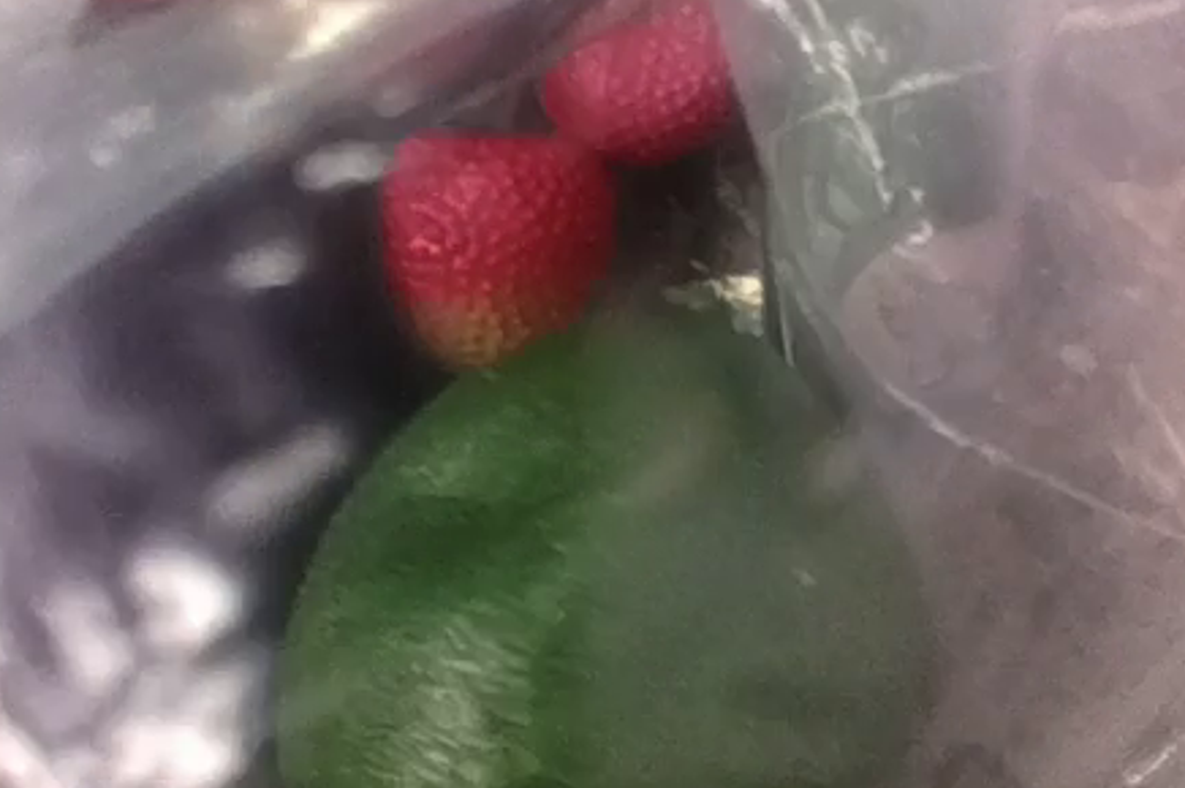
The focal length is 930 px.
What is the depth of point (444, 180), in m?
0.12
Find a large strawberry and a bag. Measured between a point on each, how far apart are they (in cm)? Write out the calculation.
Large strawberry: at (498, 221), depth ≈ 12.1 cm
Bag: at (1096, 186), depth ≈ 13.5 cm
Offset in the image plane ≈ 9.3 cm
Depth offset = 13.5 - 12.1 = 1.4 cm
Straight-line distance = √(offset in the image plane² + depth offset²) = √(9.3² + 1.4²) = 9.4 cm
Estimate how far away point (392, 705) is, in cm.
8.7
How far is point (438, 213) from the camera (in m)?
0.12
